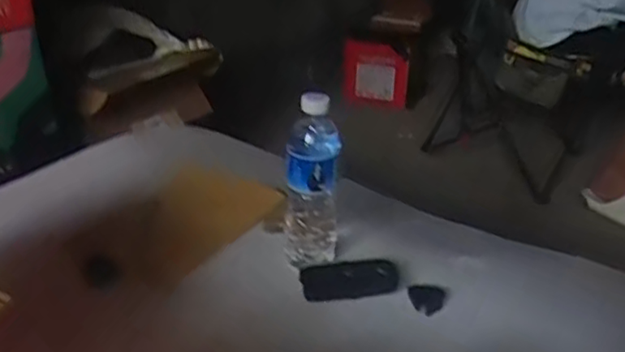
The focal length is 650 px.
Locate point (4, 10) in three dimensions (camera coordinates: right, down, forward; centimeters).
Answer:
(-53.3, -28.7, 112.1)

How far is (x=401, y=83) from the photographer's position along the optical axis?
7.599 ft

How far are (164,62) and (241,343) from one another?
3.235 feet

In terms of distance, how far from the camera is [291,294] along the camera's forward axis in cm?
73.2

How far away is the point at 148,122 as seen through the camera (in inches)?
59.73

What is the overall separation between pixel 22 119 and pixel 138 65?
350 millimetres

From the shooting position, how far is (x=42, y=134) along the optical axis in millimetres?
1240

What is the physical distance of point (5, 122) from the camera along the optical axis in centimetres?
118.8

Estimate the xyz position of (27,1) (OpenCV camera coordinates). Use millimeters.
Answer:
(-505, -310, 1147)

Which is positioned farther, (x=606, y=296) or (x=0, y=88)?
(x=0, y=88)

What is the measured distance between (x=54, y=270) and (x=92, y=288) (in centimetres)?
5.6

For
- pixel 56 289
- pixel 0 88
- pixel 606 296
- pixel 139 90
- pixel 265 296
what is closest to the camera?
pixel 265 296

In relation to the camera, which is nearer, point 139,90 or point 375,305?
point 375,305

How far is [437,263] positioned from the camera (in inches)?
37.13

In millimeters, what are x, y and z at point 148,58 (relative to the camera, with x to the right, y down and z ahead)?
(-382, -274, 1513)

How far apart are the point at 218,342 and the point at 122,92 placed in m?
0.938

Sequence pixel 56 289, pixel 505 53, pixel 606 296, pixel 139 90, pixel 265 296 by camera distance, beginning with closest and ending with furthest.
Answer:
1. pixel 265 296
2. pixel 56 289
3. pixel 606 296
4. pixel 139 90
5. pixel 505 53

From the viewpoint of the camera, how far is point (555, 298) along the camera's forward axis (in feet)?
2.924

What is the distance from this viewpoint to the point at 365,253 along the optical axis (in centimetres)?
96.1

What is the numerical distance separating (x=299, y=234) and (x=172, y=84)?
0.883 m

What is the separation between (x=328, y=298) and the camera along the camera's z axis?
2.487 feet

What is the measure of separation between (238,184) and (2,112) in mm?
512

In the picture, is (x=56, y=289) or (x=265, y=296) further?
(x=56, y=289)
